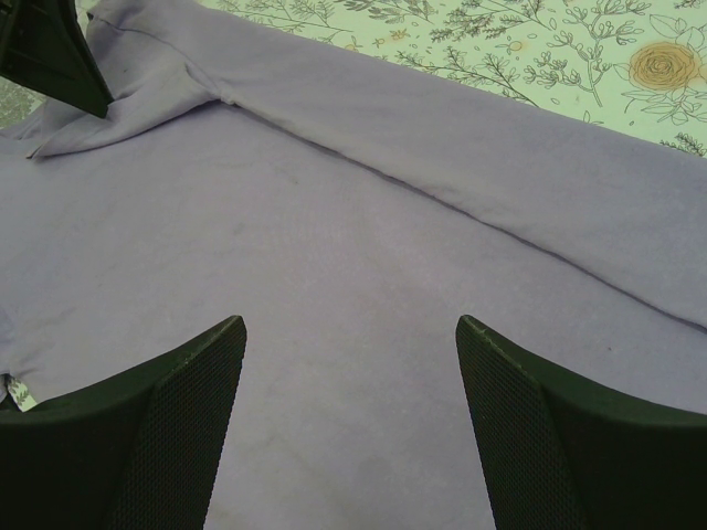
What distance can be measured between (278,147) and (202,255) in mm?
105

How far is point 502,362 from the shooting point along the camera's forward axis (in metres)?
0.105

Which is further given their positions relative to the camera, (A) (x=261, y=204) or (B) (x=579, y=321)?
(A) (x=261, y=204)

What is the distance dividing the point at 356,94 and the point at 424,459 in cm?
26.8

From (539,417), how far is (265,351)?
0.766 ft

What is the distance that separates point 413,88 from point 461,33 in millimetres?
62

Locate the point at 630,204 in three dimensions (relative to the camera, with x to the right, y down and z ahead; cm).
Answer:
(16.6, -3.9, 25.8)

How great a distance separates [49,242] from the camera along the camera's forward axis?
1.281ft

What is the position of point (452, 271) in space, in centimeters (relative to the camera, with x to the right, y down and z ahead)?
(6.3, 0.1, 27.6)

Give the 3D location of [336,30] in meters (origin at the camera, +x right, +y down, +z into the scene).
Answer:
(-0.015, -0.210, 0.378)

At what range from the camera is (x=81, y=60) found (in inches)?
14.38

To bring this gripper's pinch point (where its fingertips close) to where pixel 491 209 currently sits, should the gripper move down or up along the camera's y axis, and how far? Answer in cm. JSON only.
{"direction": "up", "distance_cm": 5.8}

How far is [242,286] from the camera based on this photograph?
0.317 m

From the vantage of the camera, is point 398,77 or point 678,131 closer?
point 678,131

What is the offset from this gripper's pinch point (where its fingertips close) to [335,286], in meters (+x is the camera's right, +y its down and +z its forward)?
(-0.011, -0.008, 0.146)

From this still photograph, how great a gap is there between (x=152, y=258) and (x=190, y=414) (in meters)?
0.281

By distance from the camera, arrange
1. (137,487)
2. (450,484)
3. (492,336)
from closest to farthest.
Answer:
(137,487)
(492,336)
(450,484)

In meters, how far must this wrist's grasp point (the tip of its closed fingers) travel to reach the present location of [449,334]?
0.130

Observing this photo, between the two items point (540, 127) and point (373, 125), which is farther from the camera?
point (373, 125)

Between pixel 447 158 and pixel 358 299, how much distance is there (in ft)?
0.382

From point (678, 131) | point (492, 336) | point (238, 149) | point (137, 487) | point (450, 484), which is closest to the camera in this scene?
point (137, 487)

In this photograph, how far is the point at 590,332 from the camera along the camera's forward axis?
0.794 ft

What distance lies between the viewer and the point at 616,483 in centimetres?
5.9

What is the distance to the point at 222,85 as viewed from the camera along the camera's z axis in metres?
0.387

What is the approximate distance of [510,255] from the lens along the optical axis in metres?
0.269

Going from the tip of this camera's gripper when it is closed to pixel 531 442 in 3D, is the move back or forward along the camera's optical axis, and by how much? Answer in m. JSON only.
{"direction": "back", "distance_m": 0.062}

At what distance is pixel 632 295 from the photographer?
0.792 feet
